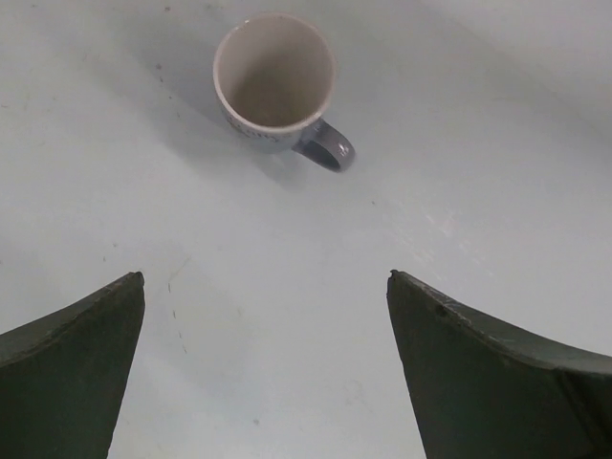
[request] How far is the mug at (x=274, y=81) away from the surface at (x=192, y=245)?
[reply] 0.13 m
[request] What's the camera's distance to the mug at (x=274, y=81)?
[reply] 0.29 m
[request] What depth would a depth sensor at the camera report for the surface at (x=347, y=381)?
[reply] 0.30 m
[request] Quick one: depth of the surface at (x=192, y=245)?
[reply] 0.30 m
[request] Is it the case that the surface at (x=461, y=54) lies farther from the camera than the surface at (x=60, y=297)?
[reply] yep
